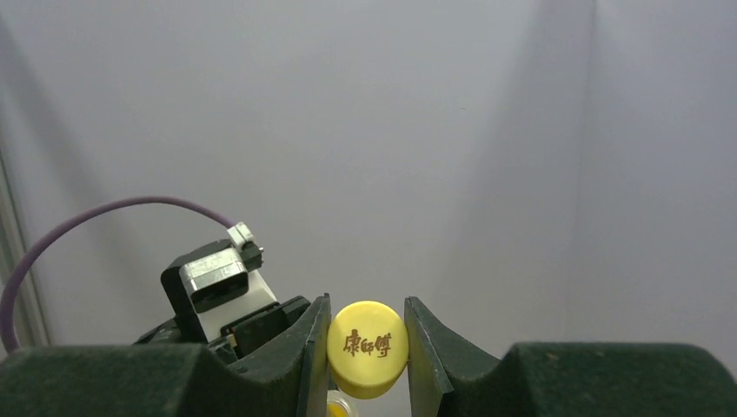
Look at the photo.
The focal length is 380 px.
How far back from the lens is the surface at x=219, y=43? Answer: Roughly 23.9 inches.
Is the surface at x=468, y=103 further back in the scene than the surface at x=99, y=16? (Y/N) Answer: Y.
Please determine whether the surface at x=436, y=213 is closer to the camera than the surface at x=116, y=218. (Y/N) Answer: N.
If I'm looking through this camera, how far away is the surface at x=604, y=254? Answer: Looks like 31.3 inches.
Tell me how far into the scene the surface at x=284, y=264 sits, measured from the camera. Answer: Estimated at 27.7 inches.
